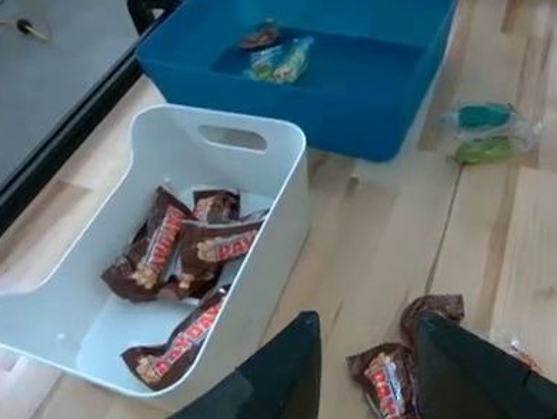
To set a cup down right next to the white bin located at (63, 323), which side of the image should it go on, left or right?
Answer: left
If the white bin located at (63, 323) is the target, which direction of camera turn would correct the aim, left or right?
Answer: left
